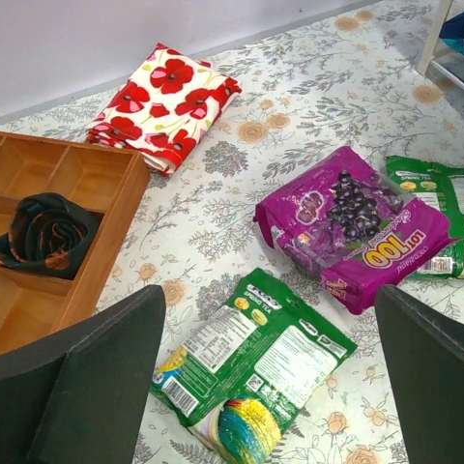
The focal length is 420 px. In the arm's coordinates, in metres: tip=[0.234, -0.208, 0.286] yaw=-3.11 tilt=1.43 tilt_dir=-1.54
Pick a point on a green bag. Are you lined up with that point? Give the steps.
Green bag: pixel (241, 376)
Where the gripper would land if lowered straight down: (273, 410)
Gap right in the picture ≈ -0.030 m
Gap up in the picture ≈ 0.028 m
Picture right, in the arm's axes = (cos(yaw), sin(yaw)) = (cos(-3.11), sin(-3.11)) = (-1.000, -0.032)
Picture up, in the arm's axes = (-sin(yaw), cos(yaw)) = (0.032, -1.000)
Move = gap right × picture right + gap up × picture up = -0.030 × (-1.000, -0.032) + 0.028 × (0.032, -1.000) = (0.031, -0.027) m
Target = tip + move = (0.234, -0.208) + (0.031, -0.027) = (0.265, -0.235) m
Distance to move = √(0.031² + (-0.027)²) = 0.041 m
Lined up (within 0.02 m)? 0.041 ≥ 0.02, so no
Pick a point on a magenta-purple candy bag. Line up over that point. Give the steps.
Magenta-purple candy bag: pixel (343, 221)
Where the gripper would land if lowered straight down: (273, 410)
Gap right in the picture ≈ 0.069 m
Gap up in the picture ≈ 0.176 m
Picture right, in the arm's axes = (cos(yaw), sin(yaw)) = (cos(-3.11), sin(-3.11)) = (-1.000, -0.032)
Picture up, in the arm's axes = (-sin(yaw), cos(yaw)) = (0.032, -1.000)
Move = gap right × picture right + gap up × picture up = 0.069 × (-1.000, -0.032) + 0.176 × (0.032, -1.000) = (-0.063, -0.178) m
Target = tip + move = (0.234, -0.208) + (-0.063, -0.178) = (0.171, -0.386) m
Distance to move = √((-0.063)² + (-0.178)²) = 0.189 m
Lined up to begin with (within 0.02 m)? 0.189 ≥ 0.02, so no
